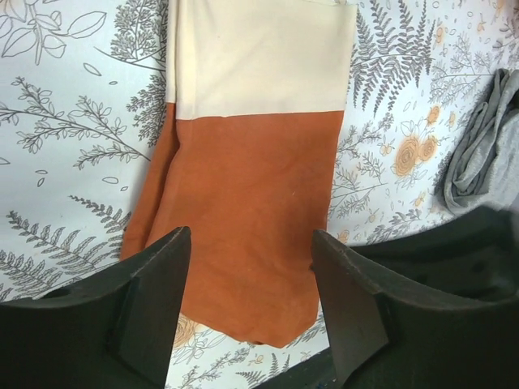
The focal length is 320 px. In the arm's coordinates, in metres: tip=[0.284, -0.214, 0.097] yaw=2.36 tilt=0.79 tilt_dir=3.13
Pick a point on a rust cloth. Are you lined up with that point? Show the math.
Rust cloth: at (240, 172)
Spot straight below the gripper: (185, 193)
Gap right in the image ≈ 0.040 m
Gap up in the image ≈ 0.008 m
Image right, in the arm's axes = (cos(yaw), sin(yaw)) = (cos(2.36), sin(2.36)) = (-0.710, 0.704)
Image up, in the arm's axes = (-sin(yaw), cos(yaw)) = (-0.704, -0.710)
Move = gap right × image right + gap up × image up = 0.040 × (-0.710, 0.704) + 0.008 × (-0.704, -0.710) = (-0.034, 0.022) m
Goal = tip + move = (0.284, -0.214) + (-0.034, 0.022) = (0.250, -0.192) m
Distance to move = √((-0.034)² + 0.022²) = 0.040 m
Lined up (within 0.02 m)? 0.040 ≥ 0.02, so no
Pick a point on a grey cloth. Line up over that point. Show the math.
Grey cloth: at (482, 176)
Spot straight below the gripper: (185, 193)
Gap right in the image ≈ 0.365 m
Gap up in the image ≈ -0.042 m (measured parallel to the ground, though from here the point appears above the landing spot)
Image right, in the arm's axes = (cos(yaw), sin(yaw)) = (cos(2.36), sin(2.36)) = (-0.710, 0.704)
Image up, in the arm's axes = (-sin(yaw), cos(yaw)) = (-0.704, -0.710)
Move = gap right × image right + gap up × image up = 0.365 × (-0.710, 0.704) + (-0.042) × (-0.704, -0.710) = (-0.230, 0.287) m
Goal = tip + move = (0.284, -0.214) + (-0.230, 0.287) = (0.054, 0.073) m
Distance to move = √((-0.230)² + 0.287²) = 0.368 m
Lined up before moving (within 0.02 m)? 0.368 ≥ 0.02, so no
